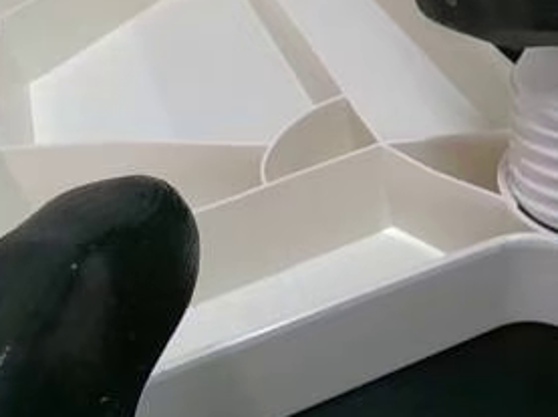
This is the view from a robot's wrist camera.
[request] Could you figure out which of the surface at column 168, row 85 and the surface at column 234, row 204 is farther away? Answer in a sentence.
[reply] Checking the surface at column 168, row 85 against the surface at column 234, row 204, the farther from the camera turns out to be the surface at column 168, row 85.
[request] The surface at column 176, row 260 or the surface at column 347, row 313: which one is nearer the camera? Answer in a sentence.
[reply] Between the surface at column 347, row 313 and the surface at column 176, row 260, the nearer to the camera turns out to be the surface at column 176, row 260.
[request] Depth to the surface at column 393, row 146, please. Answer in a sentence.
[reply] The surface at column 393, row 146 sits 24.4 centimeters from the camera.
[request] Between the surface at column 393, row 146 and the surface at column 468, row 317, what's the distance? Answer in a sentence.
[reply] Going straight from the surface at column 393, row 146 to the surface at column 468, row 317 covers 5.7 centimeters.
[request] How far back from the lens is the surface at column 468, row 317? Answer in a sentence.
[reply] The depth of the surface at column 468, row 317 is 21.8 centimeters.
